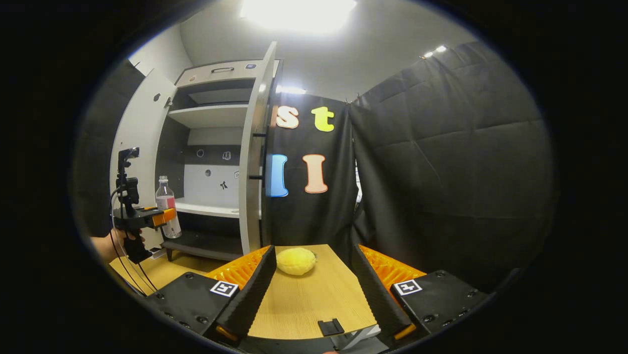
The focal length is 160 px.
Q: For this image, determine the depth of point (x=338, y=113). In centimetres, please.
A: around 127.4 cm
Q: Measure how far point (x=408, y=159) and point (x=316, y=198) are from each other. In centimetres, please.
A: around 66.9 cm
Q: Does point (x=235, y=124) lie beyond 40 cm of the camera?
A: yes
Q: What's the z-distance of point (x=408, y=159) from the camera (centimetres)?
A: around 70.8 cm
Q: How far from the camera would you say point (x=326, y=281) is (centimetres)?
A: around 57.3 cm
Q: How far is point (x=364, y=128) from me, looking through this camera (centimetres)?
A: around 107.7 cm
